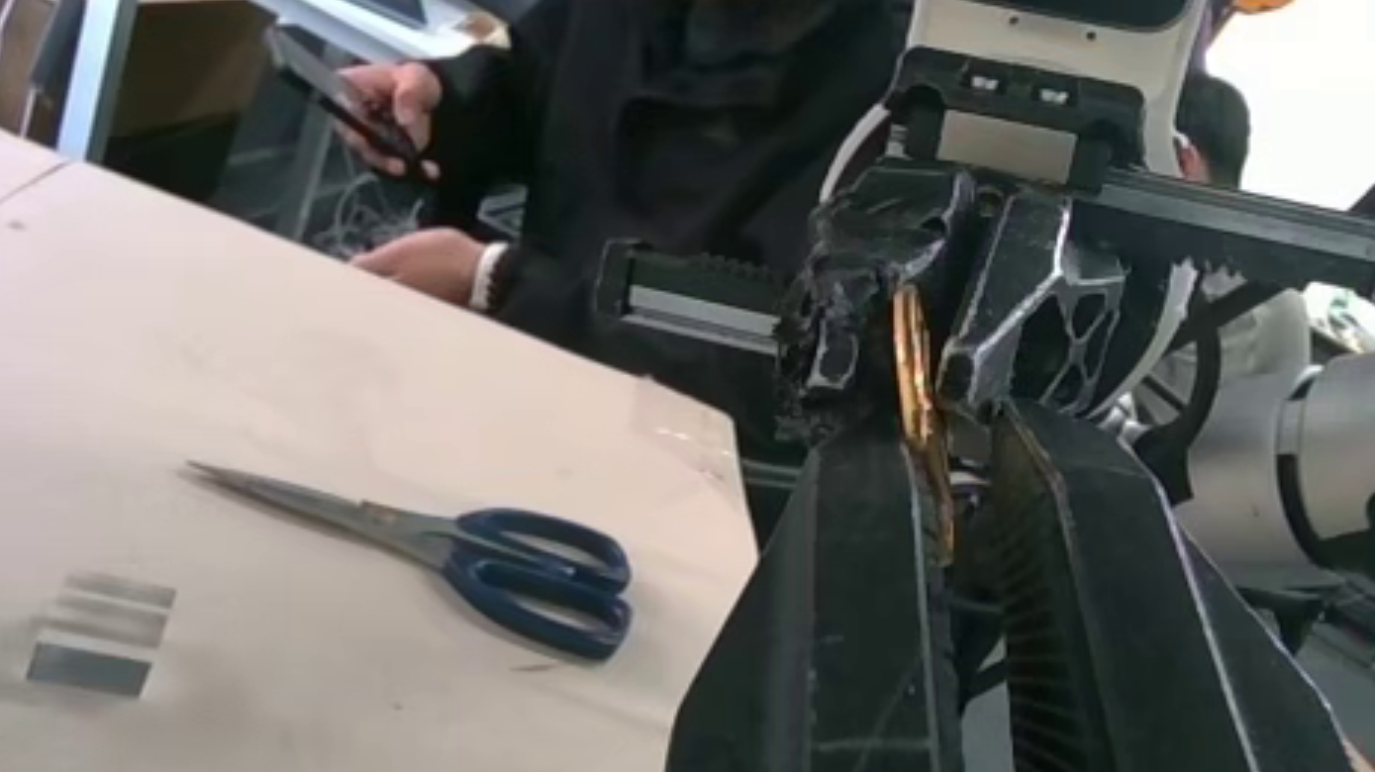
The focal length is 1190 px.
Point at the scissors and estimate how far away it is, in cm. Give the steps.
Pixel: (518, 565)
Edges: (198, 463), (629, 607)
Apparent size = sqrt((629 - 198)**2 + (607 - 463)**2) = 454 px
True size ~ 16.7 cm
Depth = focal length * true size / apparent size = 1190 * 16.7 / 454 = 43.8 cm
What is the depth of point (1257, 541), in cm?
35.3
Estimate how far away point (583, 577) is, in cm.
46.5
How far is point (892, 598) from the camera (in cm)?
6.8
